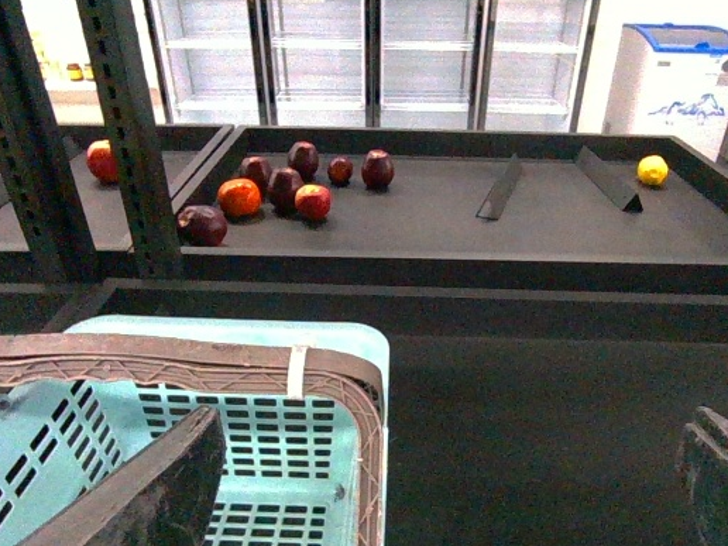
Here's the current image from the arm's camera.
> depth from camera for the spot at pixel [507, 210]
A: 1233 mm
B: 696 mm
A
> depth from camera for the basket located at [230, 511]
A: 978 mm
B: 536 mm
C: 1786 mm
B
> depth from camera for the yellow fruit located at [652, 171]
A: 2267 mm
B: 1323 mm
B
